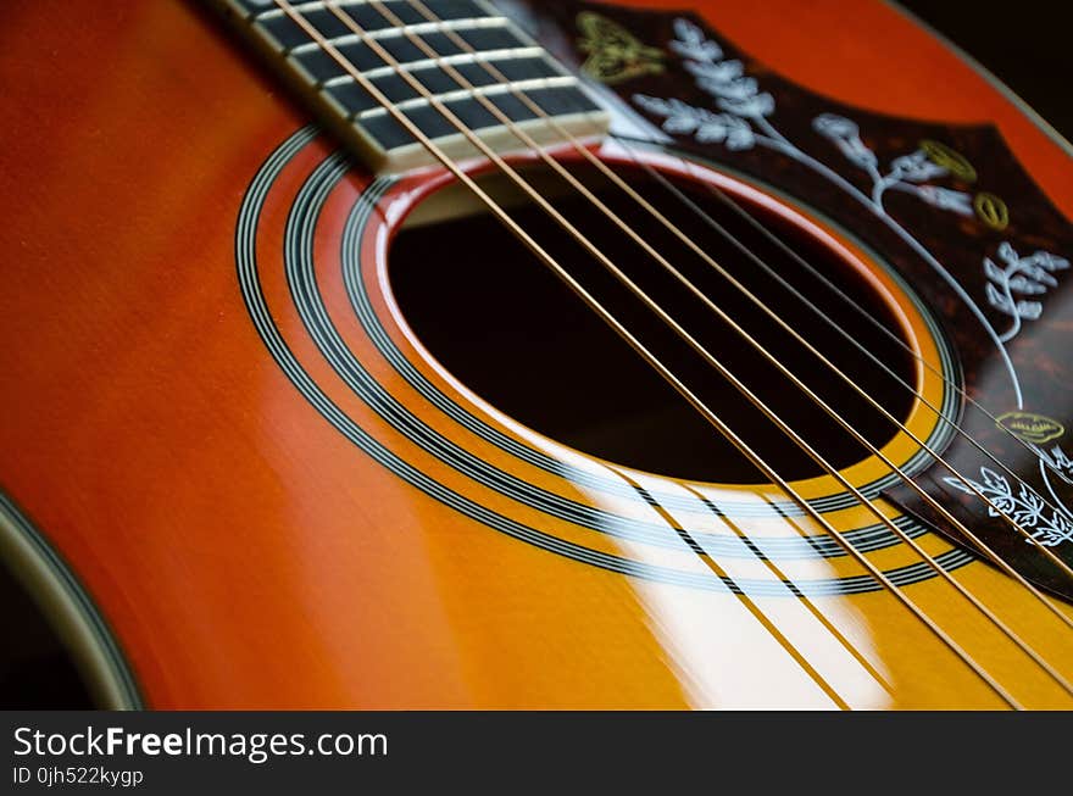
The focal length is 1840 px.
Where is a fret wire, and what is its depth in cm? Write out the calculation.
Position in the image: (409, 29)
Endpoints: (287, 51), (509, 20)
Span in the image = sqrt((509 - 287)**2 + (51 - 20)**2) = 224 px
Physical span ~ 4.5 cm
Distance from the camera = focal length * physical span / span in the image = 1840 * 4.5 / 224 = 37.0 cm
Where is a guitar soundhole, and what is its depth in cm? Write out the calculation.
Position in the image: (605, 373)
Endpoints: (389, 271), (909, 391)
Span in the image = sqrt((909 - 389)**2 + (391 - 271)**2) = 534 px
Physical span ~ 10.4 cm
Distance from the camera = focal length * physical span / span in the image = 1840 * 10.4 / 534 = 35.8 cm
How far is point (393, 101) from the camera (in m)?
0.340
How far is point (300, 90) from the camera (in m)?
0.342
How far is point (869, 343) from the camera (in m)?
0.343
